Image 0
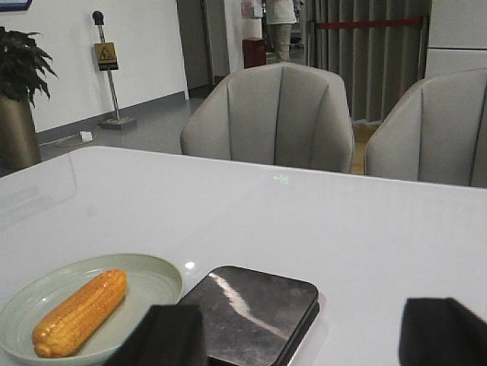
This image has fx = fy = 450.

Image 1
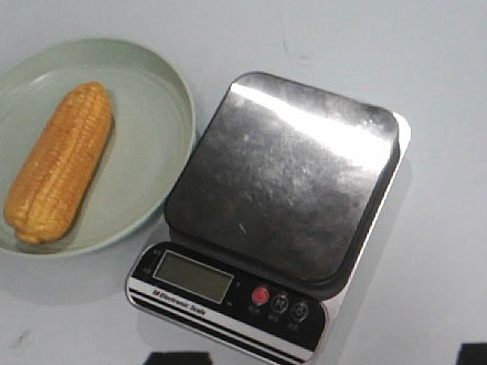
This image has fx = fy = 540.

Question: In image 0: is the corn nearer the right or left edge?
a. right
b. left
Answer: b

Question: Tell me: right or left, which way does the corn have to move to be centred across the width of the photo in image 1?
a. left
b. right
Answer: b

